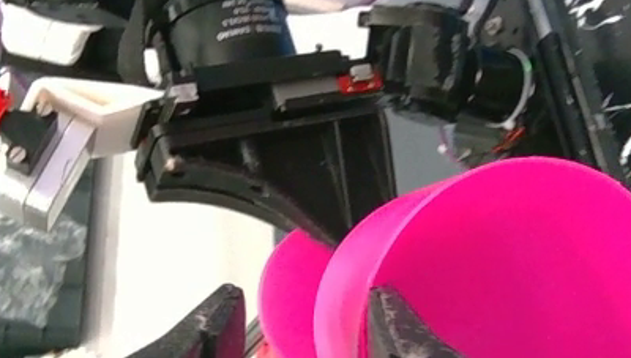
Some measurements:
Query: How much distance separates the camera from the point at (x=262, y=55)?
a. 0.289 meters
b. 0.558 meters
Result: a.
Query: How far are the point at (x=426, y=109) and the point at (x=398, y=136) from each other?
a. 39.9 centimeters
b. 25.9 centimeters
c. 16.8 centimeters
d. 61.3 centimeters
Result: b.
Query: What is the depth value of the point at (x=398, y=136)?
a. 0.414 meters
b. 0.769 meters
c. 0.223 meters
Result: b.
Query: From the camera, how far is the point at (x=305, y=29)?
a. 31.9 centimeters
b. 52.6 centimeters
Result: b.
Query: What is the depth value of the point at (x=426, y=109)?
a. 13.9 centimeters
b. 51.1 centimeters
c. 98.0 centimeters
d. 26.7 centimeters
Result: b.
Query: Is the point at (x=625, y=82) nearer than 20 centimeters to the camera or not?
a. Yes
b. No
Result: b.
